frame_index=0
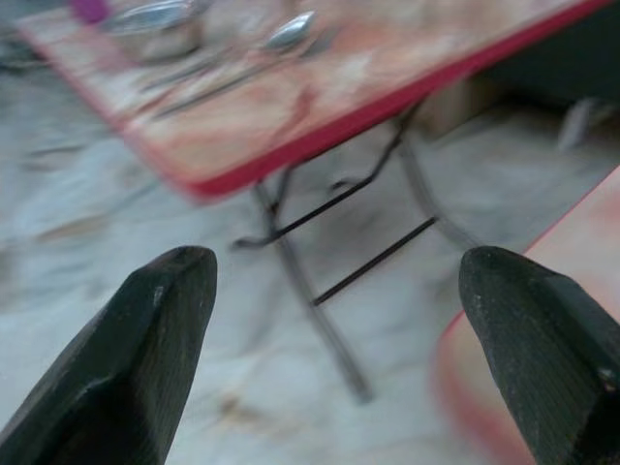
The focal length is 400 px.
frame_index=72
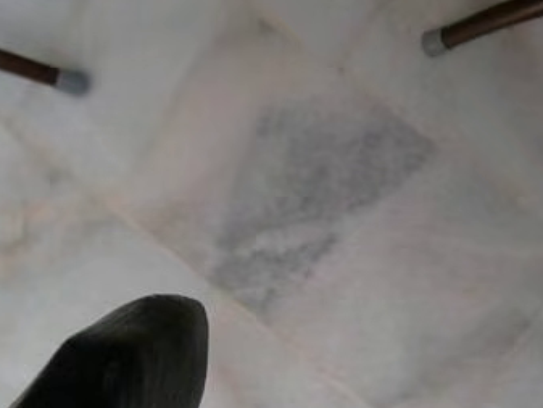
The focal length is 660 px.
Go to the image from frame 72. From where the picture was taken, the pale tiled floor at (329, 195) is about 0.676 metres away.
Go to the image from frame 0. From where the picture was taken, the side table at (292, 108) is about 0.279 metres away.
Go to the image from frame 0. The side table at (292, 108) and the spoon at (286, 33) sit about 0.152 metres from each other.
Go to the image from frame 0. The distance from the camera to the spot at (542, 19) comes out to 0.355 metres.
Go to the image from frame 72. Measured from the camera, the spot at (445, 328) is 0.626 metres away.
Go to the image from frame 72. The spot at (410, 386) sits 0.629 metres from the camera.
